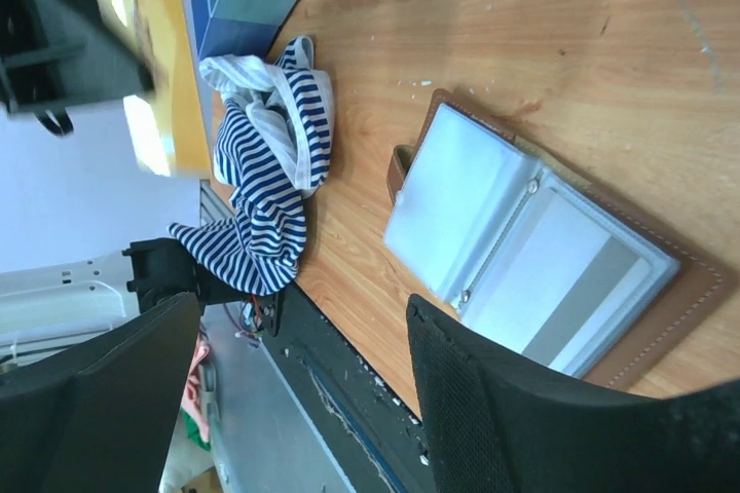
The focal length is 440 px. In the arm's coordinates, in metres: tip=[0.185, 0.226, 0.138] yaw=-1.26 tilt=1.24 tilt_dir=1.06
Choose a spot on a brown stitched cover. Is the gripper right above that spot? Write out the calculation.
Brown stitched cover: at (699, 288)
Where the gripper would land: (530, 275)
Error right in the picture ~ 0.060 m
Error up in the picture ~ 0.005 m (measured parallel to the ground, though from here the point appears below the landing spot)
Picture right, in the arm's axes = (cos(yaw), sin(yaw)) = (cos(-1.26), sin(-1.26)) = (0.306, -0.952)
Picture up, in the arm's axes = (-sin(yaw), cos(yaw)) = (0.952, 0.306)
Move = error right * picture right + error up * picture up = 0.060 * (0.306, -0.952) + 0.005 * (0.952, 0.306) = (0.023, -0.056) m
New position = tip + move = (0.185, 0.226) + (0.023, -0.056) = (0.208, 0.170) m
Distance to move = sqrt(0.023**2 + (-0.056)**2) = 0.061 m
Lined up (within 0.02 m)? 0.061 >= 0.02, so no
